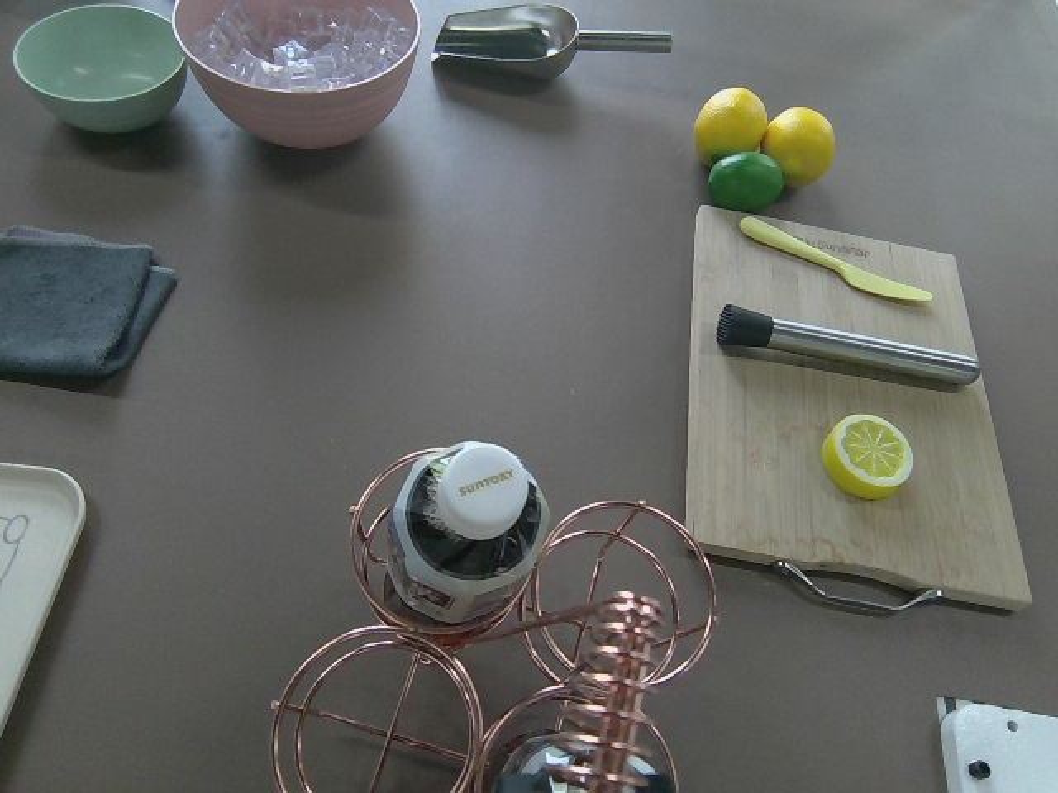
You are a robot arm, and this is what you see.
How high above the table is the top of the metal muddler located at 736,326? Its top is 4.0cm up.
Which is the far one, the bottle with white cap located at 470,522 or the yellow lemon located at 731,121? It would be the yellow lemon.
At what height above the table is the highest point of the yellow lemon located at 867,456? It reaches 3.7cm.
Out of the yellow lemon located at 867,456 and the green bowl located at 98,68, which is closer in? Looks like the yellow lemon.
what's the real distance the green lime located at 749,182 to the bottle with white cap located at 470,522 It comes to 48.7cm.
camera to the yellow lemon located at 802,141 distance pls It's roughly 69.0cm from the lens.
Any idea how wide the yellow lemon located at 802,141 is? 5.6cm, roughly.
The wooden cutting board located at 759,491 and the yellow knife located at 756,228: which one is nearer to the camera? Pretty sure it's the wooden cutting board.
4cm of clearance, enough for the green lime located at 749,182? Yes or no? no
